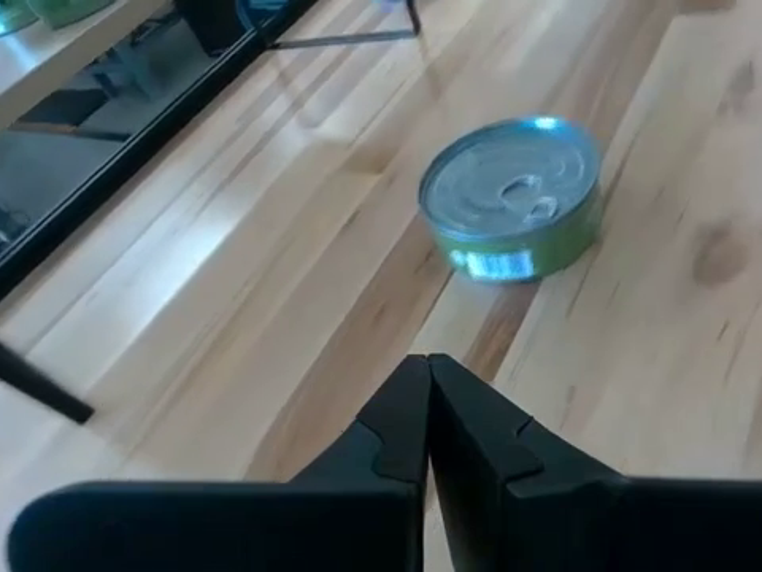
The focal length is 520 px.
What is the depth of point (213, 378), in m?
0.275
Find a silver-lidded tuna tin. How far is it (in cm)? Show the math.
Pixel: (510, 188)
Opposite edges: (419, 198), (597, 198)
Size in the image = 597 - 419 = 178 px
Real size ≈ 8.3 cm
Distance = focal length · real size / size in the image = 520 · 8.3 / 178 = 24.2 cm
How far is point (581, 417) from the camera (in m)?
0.192
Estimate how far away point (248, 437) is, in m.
0.242
